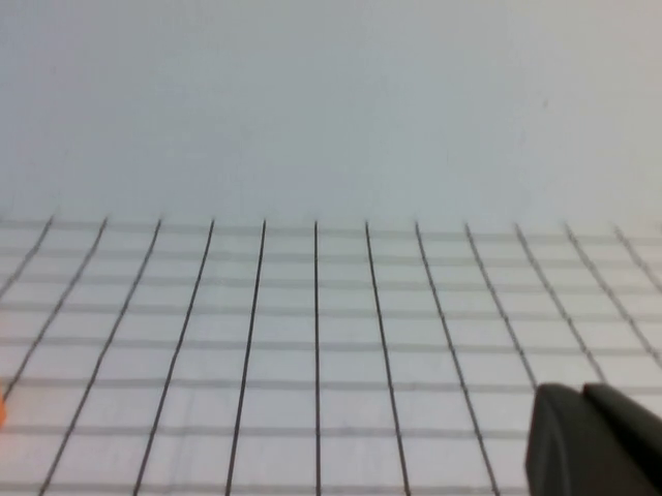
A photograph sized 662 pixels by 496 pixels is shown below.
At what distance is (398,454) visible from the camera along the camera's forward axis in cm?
34.0

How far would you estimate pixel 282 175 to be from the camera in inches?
20.75

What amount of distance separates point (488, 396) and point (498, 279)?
5.04 inches

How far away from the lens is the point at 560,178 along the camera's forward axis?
528 mm

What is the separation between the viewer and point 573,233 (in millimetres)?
546

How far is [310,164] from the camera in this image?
1.713 ft

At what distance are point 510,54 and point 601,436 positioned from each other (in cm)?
43.1

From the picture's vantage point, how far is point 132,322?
0.42m

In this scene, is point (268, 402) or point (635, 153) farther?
point (635, 153)

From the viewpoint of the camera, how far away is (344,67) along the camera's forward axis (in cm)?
48.0

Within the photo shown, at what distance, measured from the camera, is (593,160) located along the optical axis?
0.52 metres

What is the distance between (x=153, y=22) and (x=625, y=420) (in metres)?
0.45

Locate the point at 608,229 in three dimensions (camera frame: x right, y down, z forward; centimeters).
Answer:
(25.1, -2.2, 55.3)

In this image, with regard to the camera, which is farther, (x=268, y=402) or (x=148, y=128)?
(x=148, y=128)

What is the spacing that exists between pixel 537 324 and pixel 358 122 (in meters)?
0.21

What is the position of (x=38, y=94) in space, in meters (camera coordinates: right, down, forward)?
(-0.222, -0.126, 0.493)

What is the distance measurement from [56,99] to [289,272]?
0.23 metres

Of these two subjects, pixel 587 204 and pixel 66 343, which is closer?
pixel 66 343

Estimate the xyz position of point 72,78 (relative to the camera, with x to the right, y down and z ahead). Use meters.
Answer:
(-0.193, -0.137, 0.487)

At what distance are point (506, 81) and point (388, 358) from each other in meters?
0.24

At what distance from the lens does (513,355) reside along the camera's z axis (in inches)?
16.13
